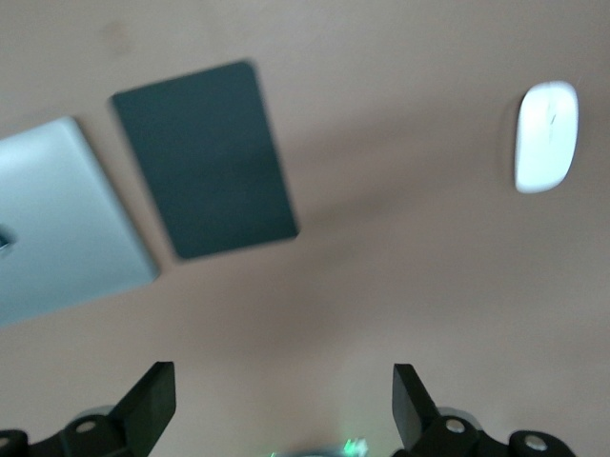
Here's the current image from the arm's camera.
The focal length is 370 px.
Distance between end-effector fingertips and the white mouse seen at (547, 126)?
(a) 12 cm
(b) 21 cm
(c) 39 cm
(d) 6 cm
c
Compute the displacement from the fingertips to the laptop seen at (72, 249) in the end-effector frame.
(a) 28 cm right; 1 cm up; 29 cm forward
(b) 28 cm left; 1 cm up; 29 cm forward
b
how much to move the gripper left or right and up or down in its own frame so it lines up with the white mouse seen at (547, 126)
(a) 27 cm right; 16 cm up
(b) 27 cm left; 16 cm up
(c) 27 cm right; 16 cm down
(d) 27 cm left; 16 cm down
a
